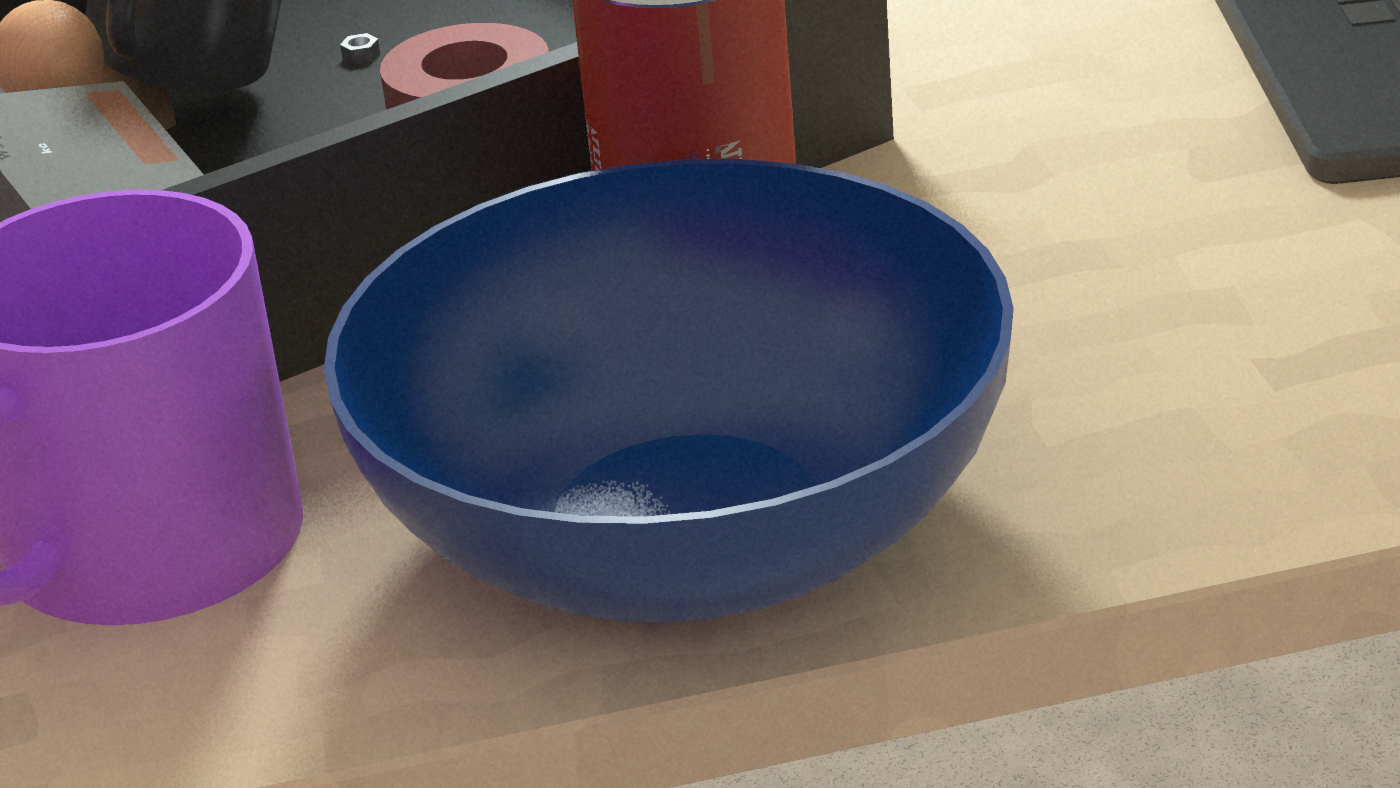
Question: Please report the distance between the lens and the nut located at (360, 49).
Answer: The depth is 1.116m.

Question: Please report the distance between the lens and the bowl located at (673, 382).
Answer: The depth is 0.895m.

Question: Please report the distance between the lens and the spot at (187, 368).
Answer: The depth is 0.796m.

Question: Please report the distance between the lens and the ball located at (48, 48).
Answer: The depth is 1.017m.

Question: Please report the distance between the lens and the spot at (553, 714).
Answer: The depth is 0.779m.

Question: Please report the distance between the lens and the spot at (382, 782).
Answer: The depth is 0.770m.

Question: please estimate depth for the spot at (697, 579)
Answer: 0.749m, roughly.

